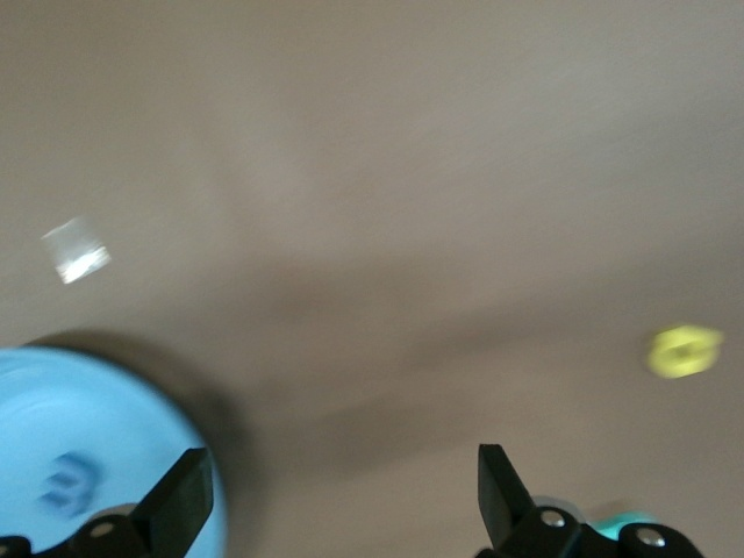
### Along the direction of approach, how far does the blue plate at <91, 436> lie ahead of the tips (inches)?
3.7 in or so.

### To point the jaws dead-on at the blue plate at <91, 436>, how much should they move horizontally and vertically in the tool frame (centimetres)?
It's 15.6 cm left and 3.5 cm down in the gripper's frame.

